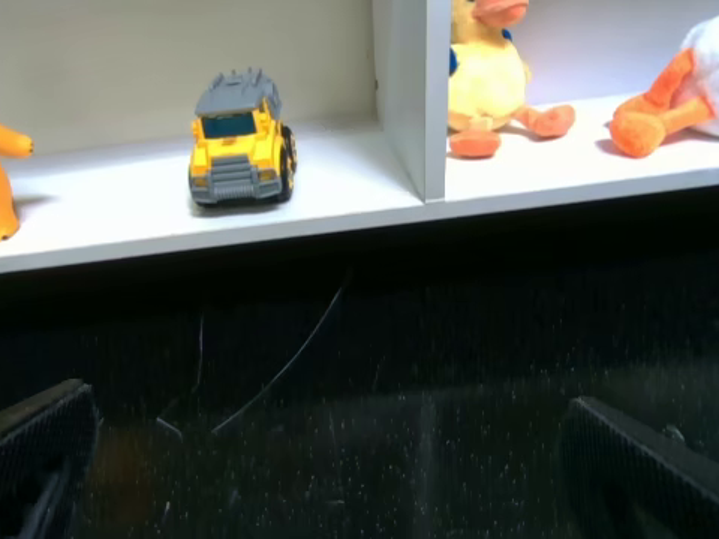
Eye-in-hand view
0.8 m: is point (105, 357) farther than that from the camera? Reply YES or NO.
NO
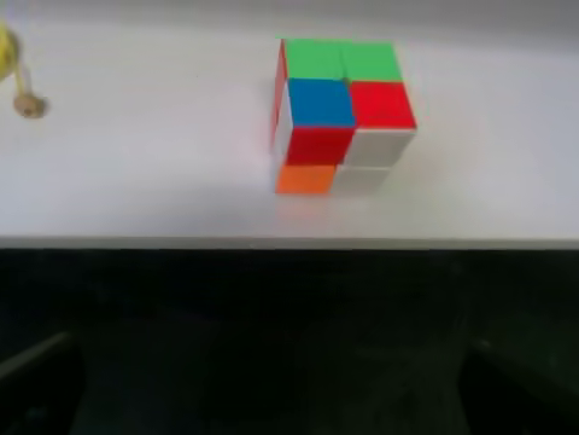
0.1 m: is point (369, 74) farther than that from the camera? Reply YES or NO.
YES
